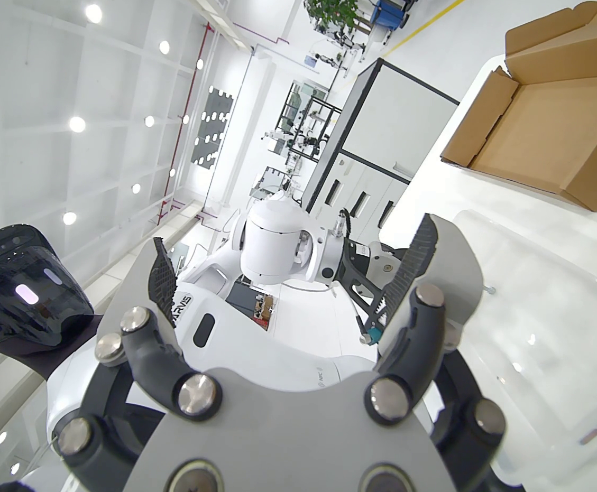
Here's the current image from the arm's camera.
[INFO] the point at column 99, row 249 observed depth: 447.8 cm
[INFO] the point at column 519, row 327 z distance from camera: 35.1 cm
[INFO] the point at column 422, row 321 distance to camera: 7.0 cm
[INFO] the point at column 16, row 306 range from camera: 36.2 cm
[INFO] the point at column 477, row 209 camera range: 50.4 cm
